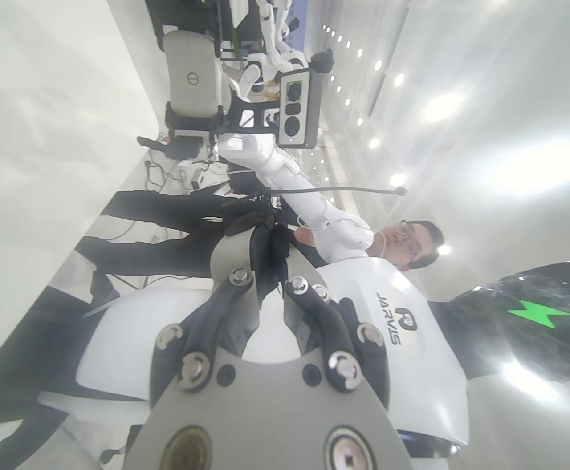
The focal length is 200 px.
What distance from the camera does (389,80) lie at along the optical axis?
4.525 m

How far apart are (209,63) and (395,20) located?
21.382 ft

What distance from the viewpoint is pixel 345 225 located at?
0.483 metres

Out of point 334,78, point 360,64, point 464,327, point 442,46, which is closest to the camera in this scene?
point 464,327

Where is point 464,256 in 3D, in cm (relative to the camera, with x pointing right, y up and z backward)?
(320.2, -38.3, -333.6)

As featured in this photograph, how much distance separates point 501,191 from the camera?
287.1 centimetres

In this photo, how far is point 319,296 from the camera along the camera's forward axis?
0.085 m

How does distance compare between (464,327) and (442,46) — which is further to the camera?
(442,46)

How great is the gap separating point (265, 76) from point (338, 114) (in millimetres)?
4807

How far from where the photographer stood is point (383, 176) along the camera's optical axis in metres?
4.844

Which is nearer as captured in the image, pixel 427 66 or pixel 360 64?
pixel 427 66

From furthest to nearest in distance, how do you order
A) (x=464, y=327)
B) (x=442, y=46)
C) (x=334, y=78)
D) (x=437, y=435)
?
(x=334, y=78) → (x=442, y=46) → (x=464, y=327) → (x=437, y=435)

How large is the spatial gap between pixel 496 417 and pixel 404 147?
4.716 metres

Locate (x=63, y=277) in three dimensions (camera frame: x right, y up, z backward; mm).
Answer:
(-683, -144, -643)

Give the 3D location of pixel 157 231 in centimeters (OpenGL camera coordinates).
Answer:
(-96.6, 1.4, -164.0)

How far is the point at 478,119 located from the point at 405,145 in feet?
4.177

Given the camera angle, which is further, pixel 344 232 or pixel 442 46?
pixel 442 46

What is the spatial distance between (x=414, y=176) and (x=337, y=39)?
4471 millimetres

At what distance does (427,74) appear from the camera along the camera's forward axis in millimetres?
3737

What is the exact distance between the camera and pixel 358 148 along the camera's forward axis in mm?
5529

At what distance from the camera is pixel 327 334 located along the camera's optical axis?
0.227 ft

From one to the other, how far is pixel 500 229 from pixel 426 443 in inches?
161.54

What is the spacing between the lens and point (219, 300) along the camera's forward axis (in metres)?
0.082
